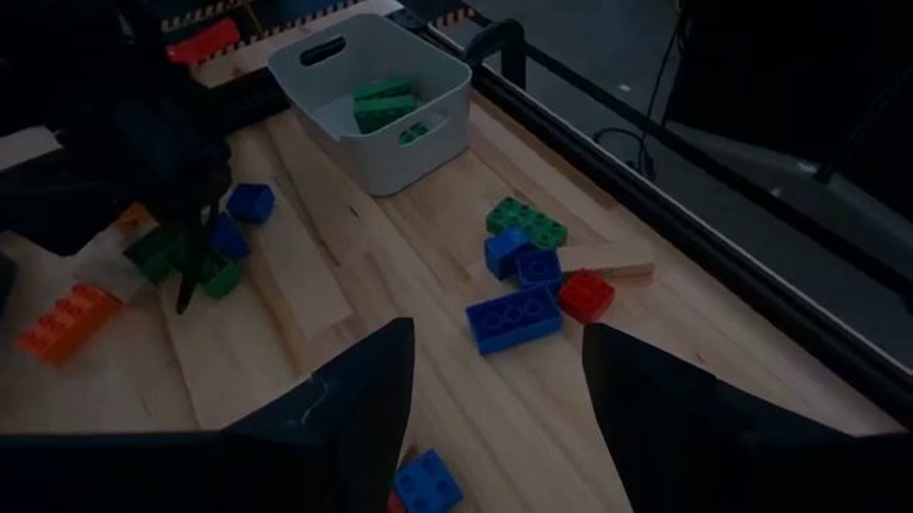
Tap the blue brick at pixel 518,318 on its left side, camera view. Does the blue brick at pixel 518,318 end up farther or closer, relative to the orange block at pixel 67,325?
Answer:
farther
Someone behind the camera has a finger on the blue brick at pixel 518,318. Should I tell them to slide it left or right to reach the orange block at pixel 67,325?
Answer:
left
